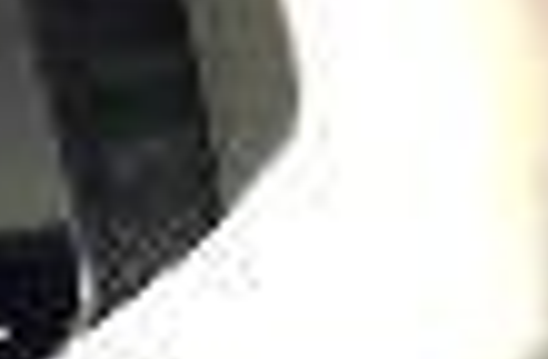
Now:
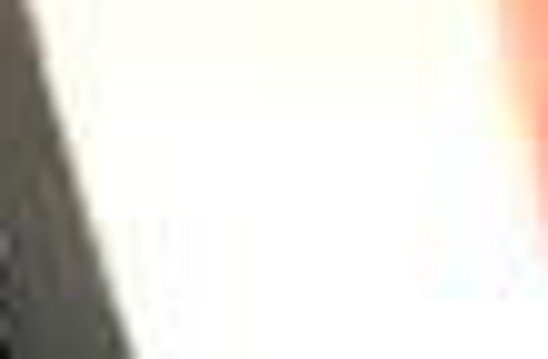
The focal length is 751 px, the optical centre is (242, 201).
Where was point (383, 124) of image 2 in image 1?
out of view
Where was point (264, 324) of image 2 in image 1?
[377, 4]
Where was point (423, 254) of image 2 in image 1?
out of view
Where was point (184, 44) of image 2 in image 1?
out of view
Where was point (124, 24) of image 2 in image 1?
out of view
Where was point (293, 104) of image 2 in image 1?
out of view
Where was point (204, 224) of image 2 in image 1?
out of view
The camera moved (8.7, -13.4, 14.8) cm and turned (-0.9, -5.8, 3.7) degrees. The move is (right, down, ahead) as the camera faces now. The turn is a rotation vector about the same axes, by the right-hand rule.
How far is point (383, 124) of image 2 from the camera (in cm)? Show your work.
Match in image 1: out of view, so can't triangulate
Depth by eye ≈ 16.2 cm
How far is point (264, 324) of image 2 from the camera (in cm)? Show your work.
Match in image 1: (377, 4)
Lens distortion: small
Without the rotation = (377, 4) rotated by (0.9, 5.8, -3.7) degrees = (444, -24)
Parallax in y = -24 − 324 = -348 px
Pixels from centre = -24 − 201 = -225 px
Depth = (focal length × move down − pixels from centre × move ahead) / parallax = (751 × (-13.4) − (-225) × 14.8) / (-348) = (-10063.4 − (-3330)) / (-348) = -6733.4 / (-348) = 19.3 cm
